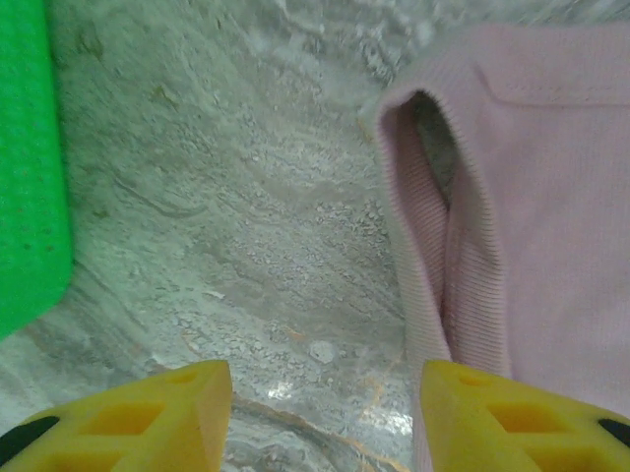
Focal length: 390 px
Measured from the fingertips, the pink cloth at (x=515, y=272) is 8.7 centimeters away.
